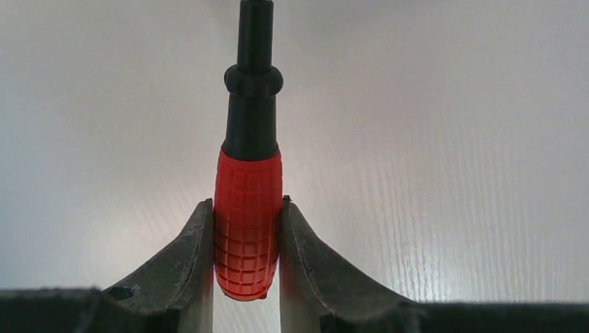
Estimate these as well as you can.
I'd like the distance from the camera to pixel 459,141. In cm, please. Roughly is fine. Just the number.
20
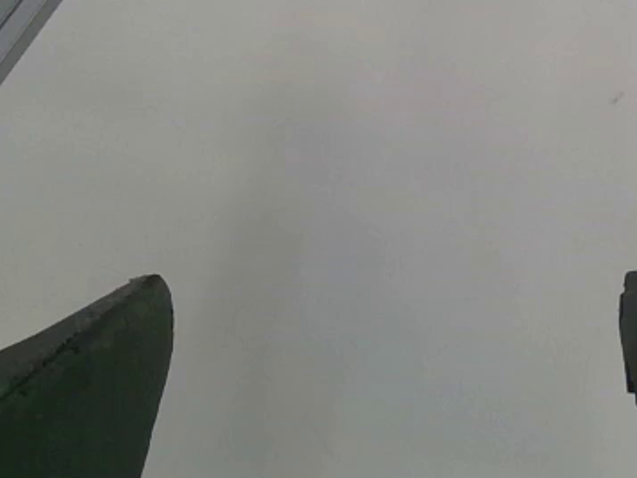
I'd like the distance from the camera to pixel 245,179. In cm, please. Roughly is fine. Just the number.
30
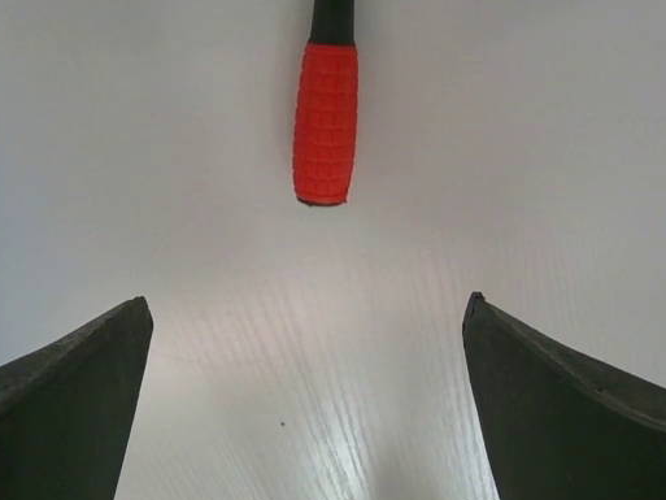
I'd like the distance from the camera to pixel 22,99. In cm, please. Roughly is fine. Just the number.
20
